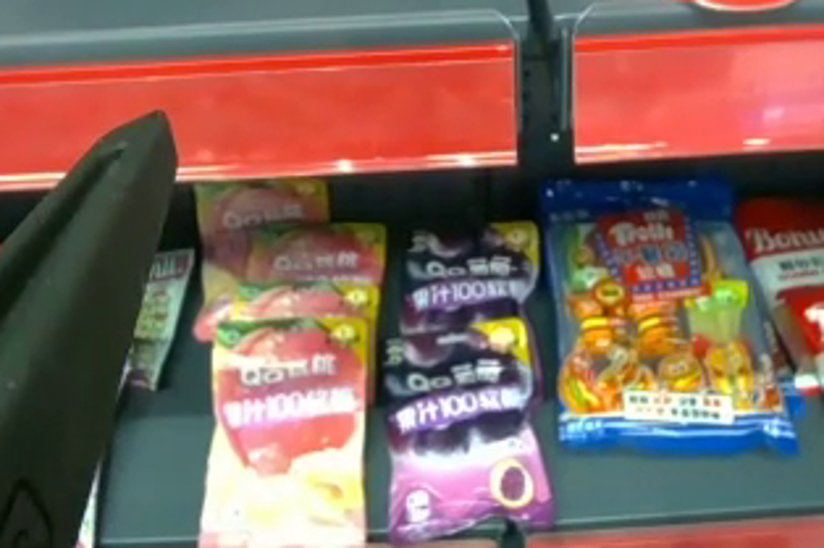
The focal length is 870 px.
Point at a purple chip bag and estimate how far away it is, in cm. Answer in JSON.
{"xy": [468, 475], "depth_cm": 56.3}
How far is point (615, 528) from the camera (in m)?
0.56
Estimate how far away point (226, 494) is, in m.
0.57
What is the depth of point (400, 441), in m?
0.58
